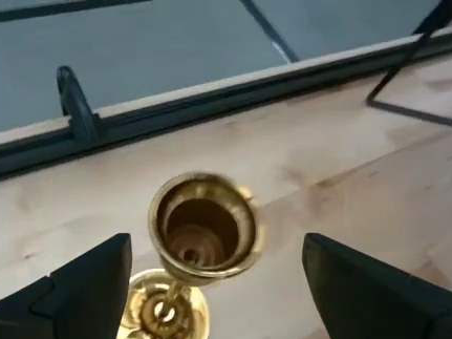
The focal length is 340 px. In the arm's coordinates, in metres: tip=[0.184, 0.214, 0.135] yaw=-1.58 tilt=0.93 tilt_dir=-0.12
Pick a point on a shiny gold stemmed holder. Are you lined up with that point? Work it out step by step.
Shiny gold stemmed holder: pixel (157, 319)
Spot straight below the gripper: (177, 332)
Gap right in the image ≈ -0.013 m
Gap up in the image ≈ 0.007 m
Image right, in the arm's axes = (cos(yaw), sin(yaw)) = (cos(-1.58), sin(-1.58)) = (-0.009, -1.000)
Image up, in the arm's axes = (-sin(yaw), cos(yaw)) = (1.000, -0.009)
Move = gap right × image right + gap up × image up = -0.013 × (-0.009, -1.000) + 0.007 × (1.000, -0.009) = (0.007, 0.013) m
Goal = tip + move = (0.184, 0.214) + (0.007, 0.013) = (0.191, 0.227) m
Distance to move = √(0.007² + 0.013²) = 0.015 m
Lined up (within 0.02 m)? 0.015 < 0.02, so yes
